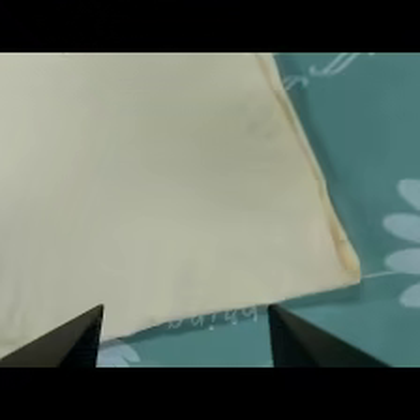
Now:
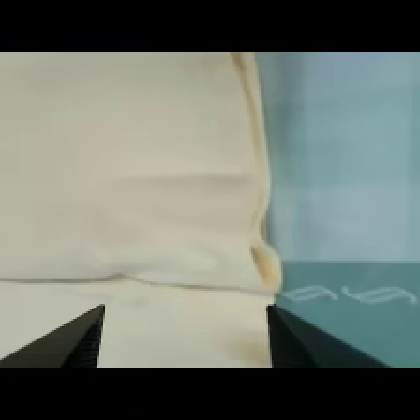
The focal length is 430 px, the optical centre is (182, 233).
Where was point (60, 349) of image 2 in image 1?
on the gripper
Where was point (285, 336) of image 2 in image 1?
on the gripper
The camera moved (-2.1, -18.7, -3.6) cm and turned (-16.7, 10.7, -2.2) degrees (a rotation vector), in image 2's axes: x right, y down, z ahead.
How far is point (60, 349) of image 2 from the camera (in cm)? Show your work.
In image 1: it moves with the camera, so can't triangulate
Depth ≈ 14.3 cm
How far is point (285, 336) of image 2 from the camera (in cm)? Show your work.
In image 1: it moves with the camera, so can't triangulate
Depth ≈ 17.1 cm
